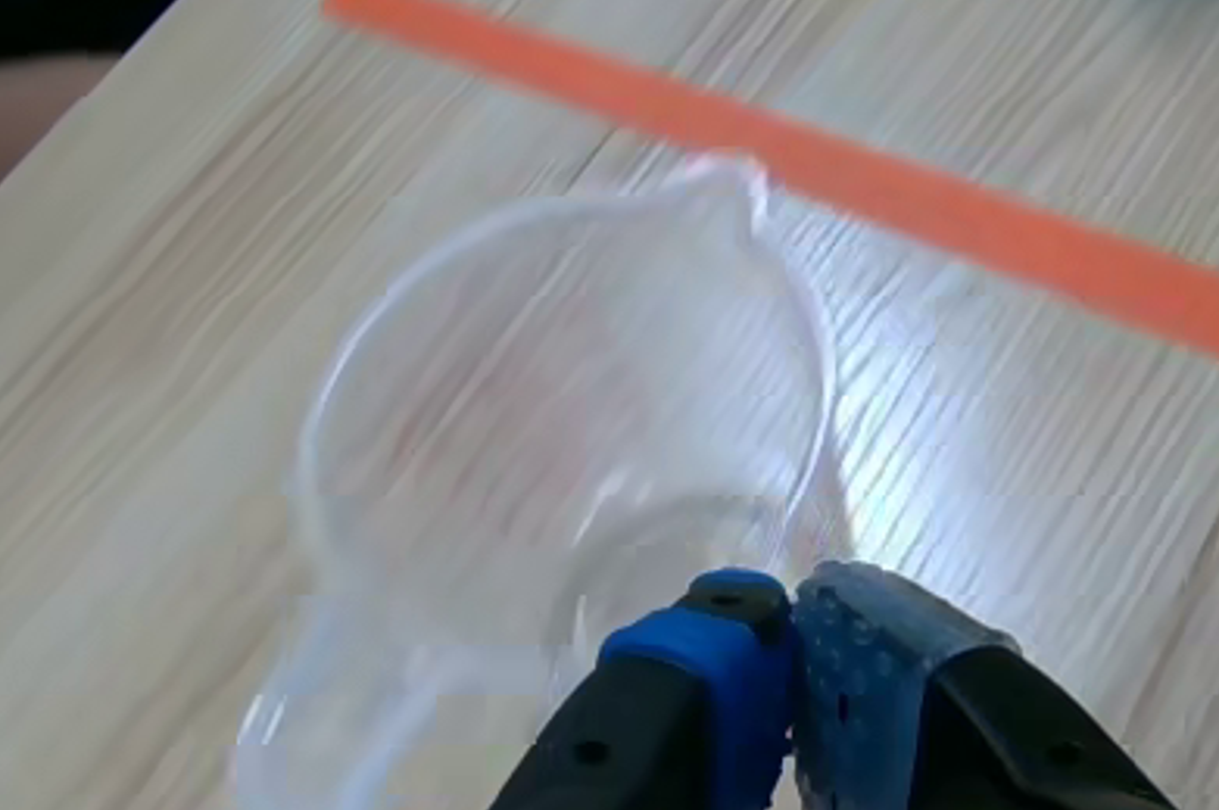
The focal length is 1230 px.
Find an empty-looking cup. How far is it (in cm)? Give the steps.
Position in the image: (572, 419)
Edge pixels: (241, 739), (784, 262)
Size in pixels = sqrt((784 - 241)^2 + (739 - 262)^2) = 723 px
Real size: about 17.8 cm
Depth = focal length * real size / size in pixels = 1230 * 17.8 / 723 = 30.3 cm
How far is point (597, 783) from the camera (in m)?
0.087
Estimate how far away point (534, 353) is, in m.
0.321
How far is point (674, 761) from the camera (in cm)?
9.4
